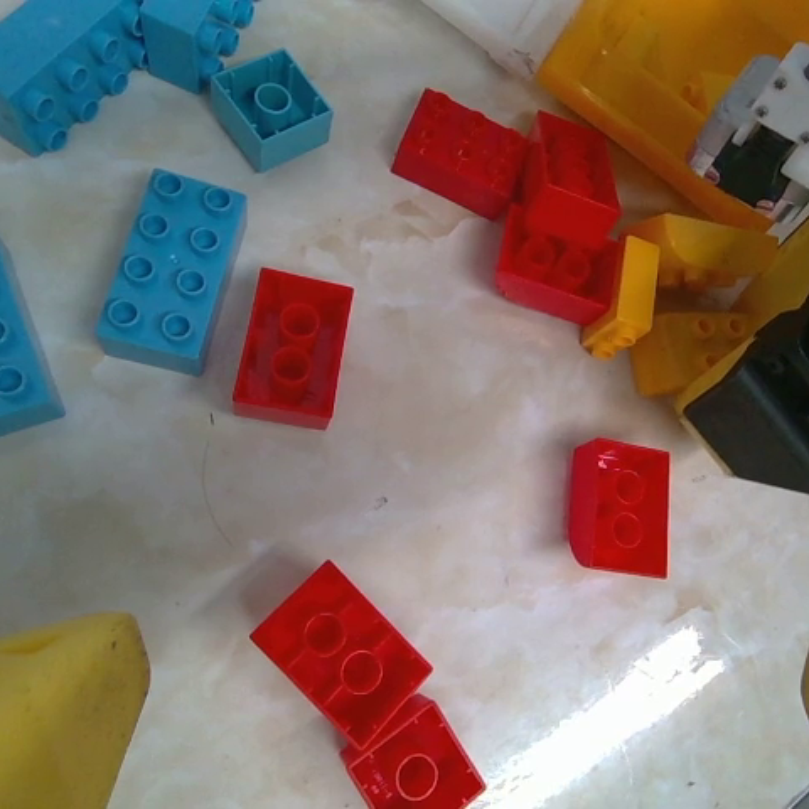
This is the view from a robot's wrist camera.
Question: In a horizontally flipped copy of this photo, is the red lego at (289, 369) to the right or left of the yellow lego at (626, 321)?
Answer: Right

Question: If the yellow lego at (626, 321) and the red lego at (289, 369) were both pushed leftward across the camera's view, which of the red lego at (289, 369) or the yellow lego at (626, 321) would be in the lead?
Answer: The red lego

